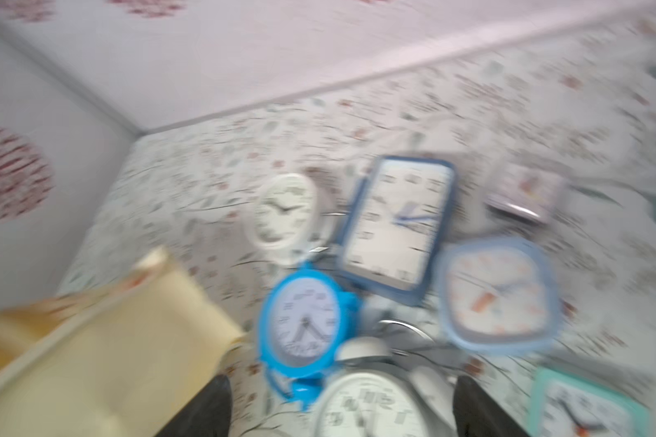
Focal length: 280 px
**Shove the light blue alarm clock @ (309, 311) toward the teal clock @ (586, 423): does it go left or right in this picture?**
right

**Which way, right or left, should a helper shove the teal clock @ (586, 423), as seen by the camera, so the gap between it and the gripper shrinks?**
left

